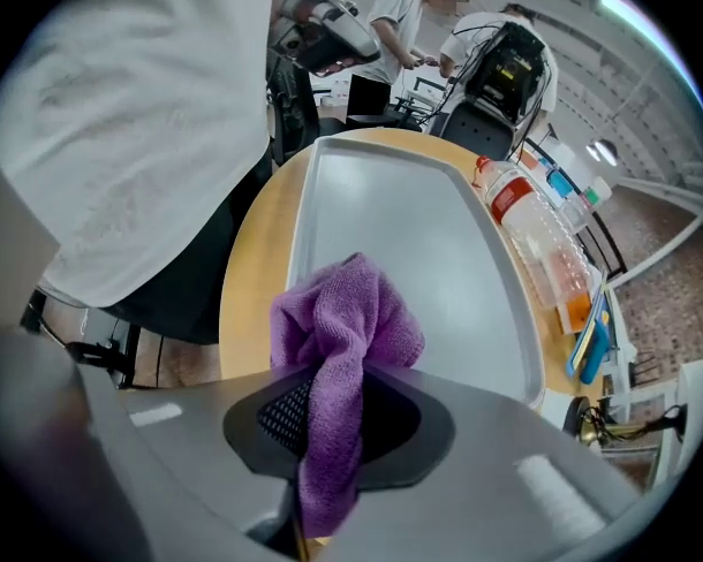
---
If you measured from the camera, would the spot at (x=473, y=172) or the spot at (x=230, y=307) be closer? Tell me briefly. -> The spot at (x=230, y=307) is closer.
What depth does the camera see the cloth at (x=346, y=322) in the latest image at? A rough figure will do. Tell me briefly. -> The camera is 4 inches from the cloth at (x=346, y=322) in the latest image.
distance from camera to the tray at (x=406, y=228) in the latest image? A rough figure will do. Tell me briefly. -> Estimated at 7 inches.
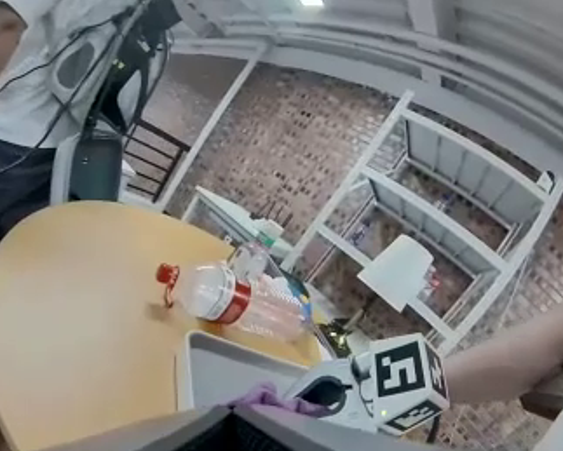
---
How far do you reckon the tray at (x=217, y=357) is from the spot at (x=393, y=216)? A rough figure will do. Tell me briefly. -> Looks like 73 inches.
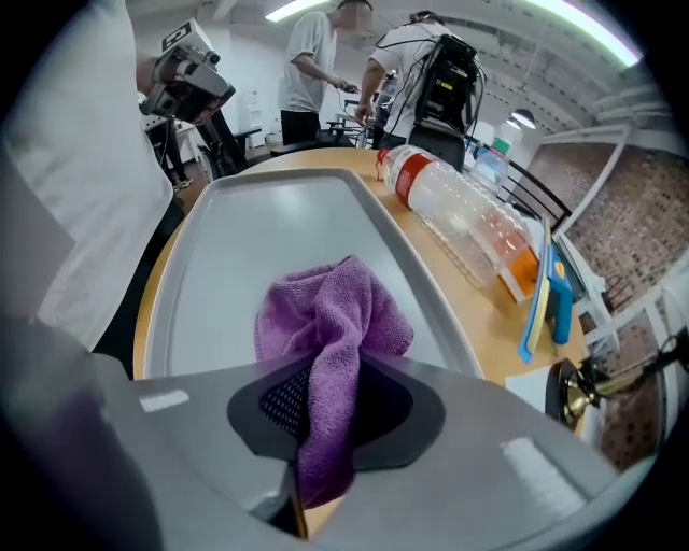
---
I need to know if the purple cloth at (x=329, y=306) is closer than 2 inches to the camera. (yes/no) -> No
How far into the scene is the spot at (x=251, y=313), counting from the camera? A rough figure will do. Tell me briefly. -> Maybe 5 inches.
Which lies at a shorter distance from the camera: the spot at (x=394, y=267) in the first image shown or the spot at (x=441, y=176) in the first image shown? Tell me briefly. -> The closer one is the spot at (x=394, y=267) in the first image shown.
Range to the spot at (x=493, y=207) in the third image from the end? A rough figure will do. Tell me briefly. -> It's about 10 inches away.
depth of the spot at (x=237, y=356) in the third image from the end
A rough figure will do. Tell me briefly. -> 4 inches from the camera.
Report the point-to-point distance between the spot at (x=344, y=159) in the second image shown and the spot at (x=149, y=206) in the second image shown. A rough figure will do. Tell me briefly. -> About 87 inches.
